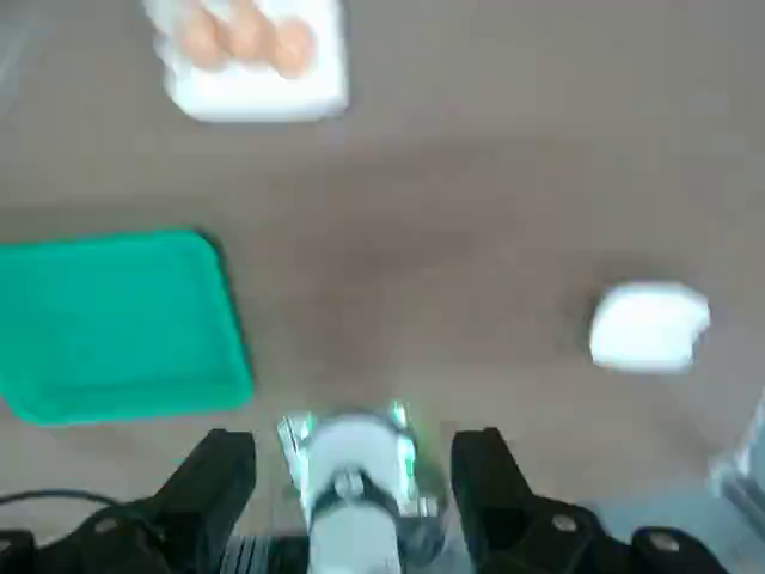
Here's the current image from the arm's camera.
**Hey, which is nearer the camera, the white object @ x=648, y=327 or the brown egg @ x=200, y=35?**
the brown egg

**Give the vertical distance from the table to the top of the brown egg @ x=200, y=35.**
~3.2 cm

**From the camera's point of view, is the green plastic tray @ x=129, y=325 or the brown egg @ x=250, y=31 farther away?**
the green plastic tray

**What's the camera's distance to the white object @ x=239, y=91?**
~46.1 cm

